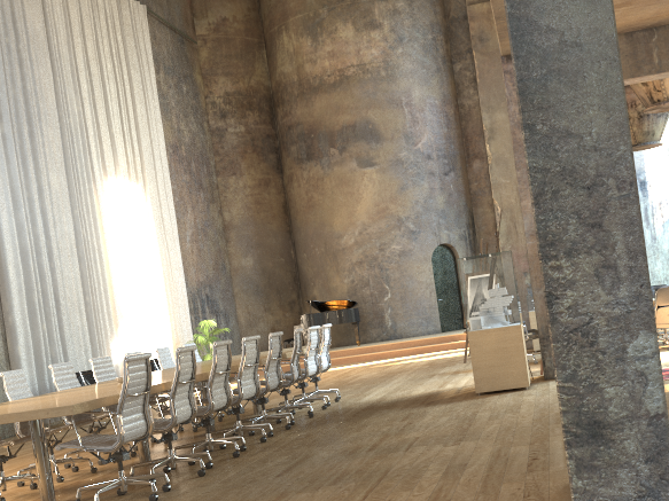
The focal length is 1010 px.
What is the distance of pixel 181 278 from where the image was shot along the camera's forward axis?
74.7ft

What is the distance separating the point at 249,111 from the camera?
27.8m

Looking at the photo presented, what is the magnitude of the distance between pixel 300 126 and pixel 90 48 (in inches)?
313

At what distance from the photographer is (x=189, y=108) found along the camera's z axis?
25898 millimetres

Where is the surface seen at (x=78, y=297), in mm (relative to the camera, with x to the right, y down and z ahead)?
(-4478, 835, 17704)

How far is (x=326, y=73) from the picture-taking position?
86.8 ft

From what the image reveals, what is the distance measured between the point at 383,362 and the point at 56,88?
28.1 feet

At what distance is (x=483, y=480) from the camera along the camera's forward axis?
583cm

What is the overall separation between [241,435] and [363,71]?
17747mm

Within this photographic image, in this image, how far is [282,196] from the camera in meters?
28.3

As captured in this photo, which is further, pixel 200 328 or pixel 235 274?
pixel 235 274

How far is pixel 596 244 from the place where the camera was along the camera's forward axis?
4334 millimetres

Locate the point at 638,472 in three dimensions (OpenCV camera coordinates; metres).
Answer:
(1.31, 0.96, 4.26)

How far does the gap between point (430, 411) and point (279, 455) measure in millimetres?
2368

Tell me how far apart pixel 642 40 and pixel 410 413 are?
16.8 ft

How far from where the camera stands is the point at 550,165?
173 inches

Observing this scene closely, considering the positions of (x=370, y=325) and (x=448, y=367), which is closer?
(x=448, y=367)

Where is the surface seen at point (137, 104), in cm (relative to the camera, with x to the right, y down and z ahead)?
(-421, -308, 2198)

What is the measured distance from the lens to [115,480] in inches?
277

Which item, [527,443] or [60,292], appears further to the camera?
[60,292]

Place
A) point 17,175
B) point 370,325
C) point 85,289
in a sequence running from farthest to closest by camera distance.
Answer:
1. point 370,325
2. point 85,289
3. point 17,175

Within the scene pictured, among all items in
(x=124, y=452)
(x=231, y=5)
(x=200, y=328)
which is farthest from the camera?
(x=231, y=5)

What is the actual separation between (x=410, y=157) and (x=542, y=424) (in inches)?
732
